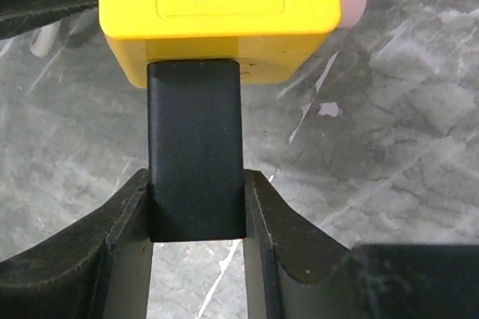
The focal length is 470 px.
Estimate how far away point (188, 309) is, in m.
0.221
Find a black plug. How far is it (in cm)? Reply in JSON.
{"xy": [193, 148], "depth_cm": 13.4}
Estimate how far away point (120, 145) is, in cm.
23.5
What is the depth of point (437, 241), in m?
0.178
